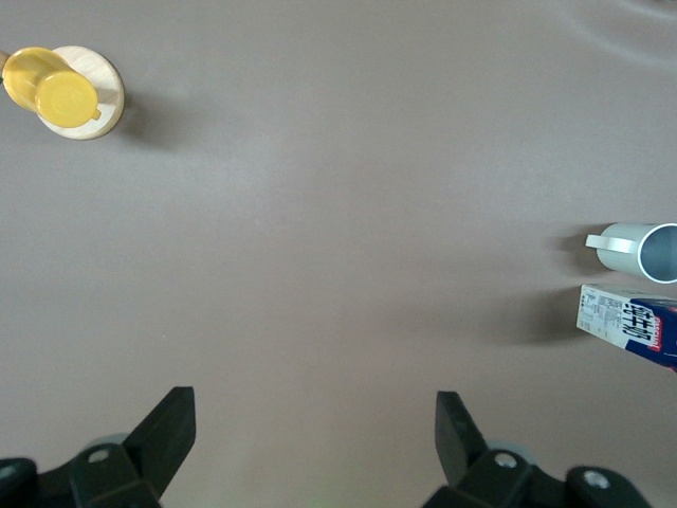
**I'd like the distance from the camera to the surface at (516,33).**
approximately 0.604m

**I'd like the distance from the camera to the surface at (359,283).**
approximately 0.649m

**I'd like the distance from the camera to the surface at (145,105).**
approximately 0.612m

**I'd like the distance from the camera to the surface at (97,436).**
approximately 0.677m

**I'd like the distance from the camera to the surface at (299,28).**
approximately 0.600m

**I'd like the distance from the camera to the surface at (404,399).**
approximately 0.674m

